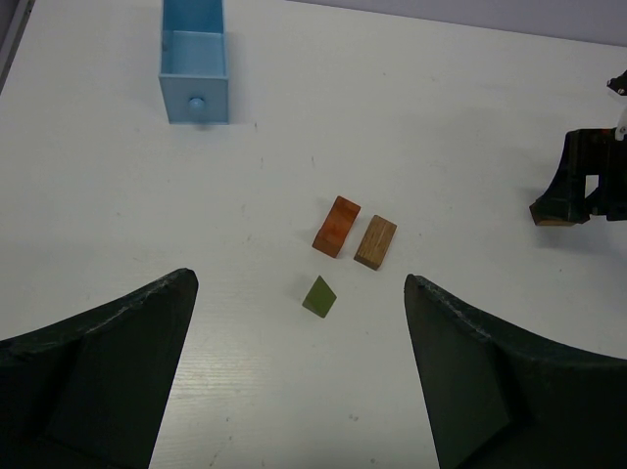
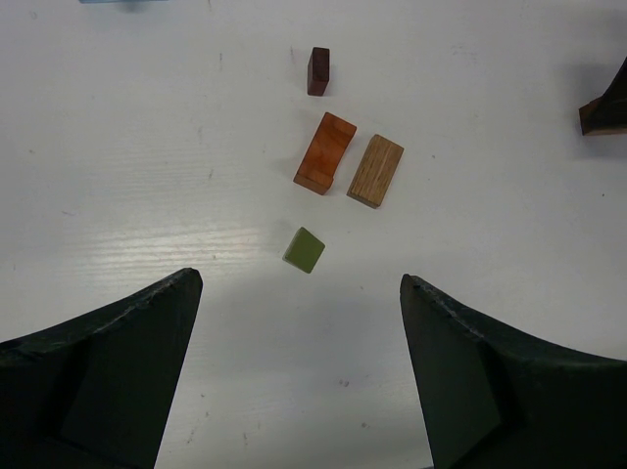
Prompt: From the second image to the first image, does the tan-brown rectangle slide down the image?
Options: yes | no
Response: yes

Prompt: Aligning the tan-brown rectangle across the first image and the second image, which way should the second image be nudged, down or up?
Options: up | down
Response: down

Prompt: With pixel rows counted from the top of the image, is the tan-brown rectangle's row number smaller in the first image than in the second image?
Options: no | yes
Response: no

